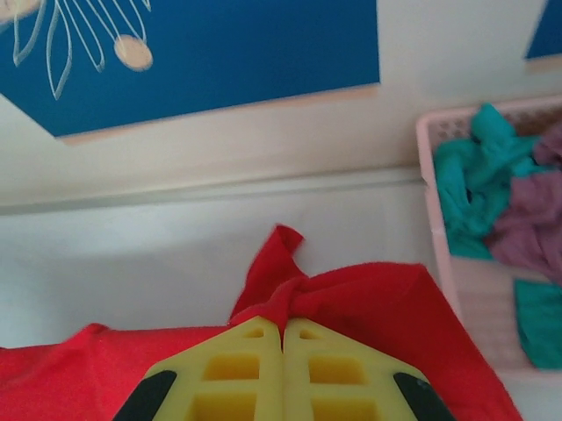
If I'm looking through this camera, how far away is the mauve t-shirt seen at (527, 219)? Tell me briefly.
That's 30.2 cm.
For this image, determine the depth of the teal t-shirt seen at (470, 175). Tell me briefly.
I'd say 34.6 cm.
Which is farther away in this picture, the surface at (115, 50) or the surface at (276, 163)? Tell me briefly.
The surface at (276, 163) is more distant.
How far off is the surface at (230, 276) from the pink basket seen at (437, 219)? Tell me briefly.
24.4 cm
